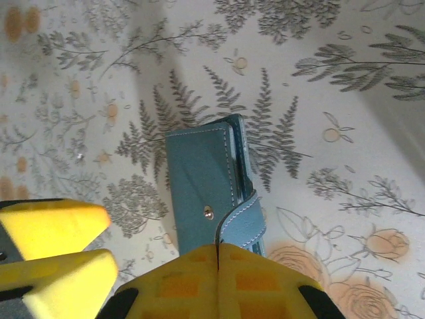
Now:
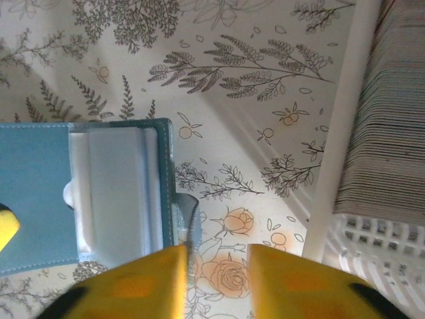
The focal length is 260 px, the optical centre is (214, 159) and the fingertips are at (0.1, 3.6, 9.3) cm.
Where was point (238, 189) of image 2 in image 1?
[393, 206]
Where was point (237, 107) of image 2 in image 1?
[406, 112]
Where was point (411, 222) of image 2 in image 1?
out of view
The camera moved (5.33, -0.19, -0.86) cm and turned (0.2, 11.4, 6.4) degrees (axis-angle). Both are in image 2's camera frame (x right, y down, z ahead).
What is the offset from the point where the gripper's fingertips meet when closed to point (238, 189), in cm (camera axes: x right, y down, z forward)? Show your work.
Match in image 1: (393, 206)
Lens distortion: small
With the camera's turn undone = (393, 206) rotated by (-0.2, -11.4, -6.4) degrees = (329, 186)
Shift in x = 329 - 238 = 91 px
Pixels from centre = 329 - 214 = 115 px
Depth = (focal length × move right - pixels from centre × move ahead) / shift = (260 × 5.33 - 115 × (-0.86)) / 91 = (1385.8 - (-98.9)) / 91 = 1484.7 / 91 = 16.3 cm
Right of the camera = (x - centre x) × depth / focal length = (238 - 214) × 16.3 / 260 = 1.5 cm
Down from the camera = (y - centre y) × depth / focal length = (189 - 159) × 16.3 / 260 = 1.9 cm
Offset = (right, down, depth) - fingertips = (1.5, 1.9, 16.3) - (0.1, 3.6, 9.3) = (1.4, -1.7, 7.0) cm
Would the fingertips close on that exact spot? no
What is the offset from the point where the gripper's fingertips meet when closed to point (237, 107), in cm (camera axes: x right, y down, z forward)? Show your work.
Match in image 1: (406, 112)
Lens distortion: small
With the camera's turn undone = (406, 112) rotated by (-0.2, -11.4, -6.4) degrees = (330, 102)
Shift in x = 330 - 237 = 93 px
Pixels from centre = 330 - 214 = 116 px
Depth = (focal length × move right - pixels from centre × move ahead) / shift = (260 × 5.33 - 116 × (-0.86)) / 93 = (1385.8 - (-99.76)) / 93 = 1485.56 / 93 = 16.0 cm
Right of the camera = (x - centre x) × depth / focal length = (237 - 214) × 16.0 / 260 = 1.4 cm
Down from the camera = (y - centre y) × depth / focal length = (107 - 159) × 16.0 / 260 = -3.2 cm
Offset = (right, down, depth) - fingertips = (1.4, -3.2, 16.0) - (0.1, 3.6, 9.3) = (1.3, -6.8, 6.7) cm
Would the fingertips close on that exact spot? no
